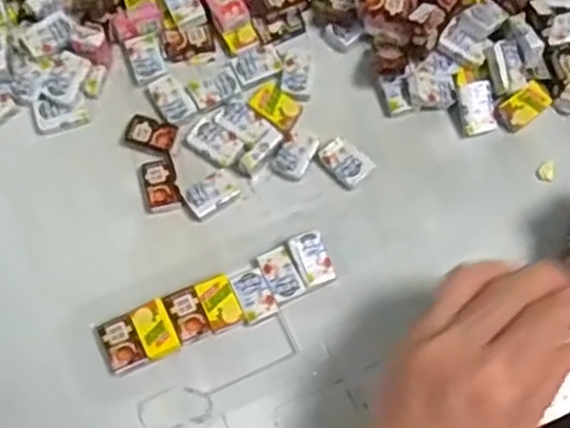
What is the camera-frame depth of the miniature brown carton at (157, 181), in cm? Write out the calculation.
Edge pixels: (153, 159), (164, 211)
Actual size parallel to the image plane ≈ 2.7 cm
Size in the image = √((164 − 153)² + (211 − 159)²) = 53 px
Focal length ≈ 730 px
Depth = focal length × actual size ÷ size in the image = 730 × 2.7 ÷ 53 = 37.2 cm
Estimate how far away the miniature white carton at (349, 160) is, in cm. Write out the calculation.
Edge pixels: (323, 143), (362, 181)
Actual size parallel to the image plane ≈ 2.8 cm
Size in the image = √((362 − 323)² + (181 − 143)²) = 54 px
Depth = focal length × actual size ÷ size in the image = 730 × 2.8 ÷ 54 = 37.9 cm
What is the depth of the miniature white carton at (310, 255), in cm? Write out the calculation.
Edge pixels: (300, 234), (322, 284)
Actual size parallel to the image plane ≈ 2.7 cm
Size in the image = √((322 − 300)² + (284 − 234)²) = 55 px
Depth = focal length × actual size ÷ size in the image = 730 × 2.7 ÷ 55 = 35.8 cm
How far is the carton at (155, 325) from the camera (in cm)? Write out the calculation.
Edge pixels: (143, 304), (166, 355)
Actual size parallel to the image plane ≈ 2.7 cm
Size in the image = √((166 − 143)² + (355 − 304)²) = 56 px
Depth = focal length × actual size ÷ size in the image = 730 × 2.7 ÷ 56 = 35.2 cm
